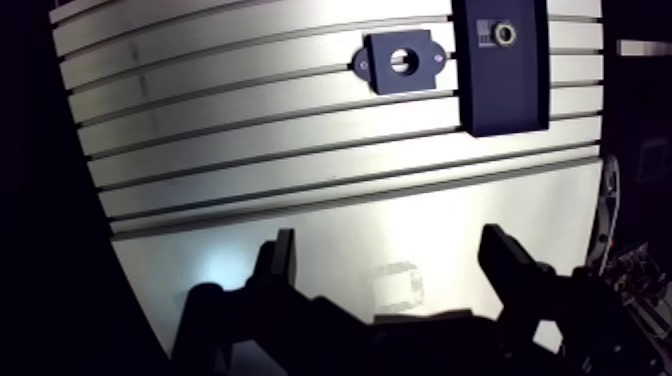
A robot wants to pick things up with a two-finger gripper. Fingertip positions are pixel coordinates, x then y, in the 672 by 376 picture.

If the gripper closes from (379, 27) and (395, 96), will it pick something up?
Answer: Yes

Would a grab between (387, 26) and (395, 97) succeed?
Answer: Yes

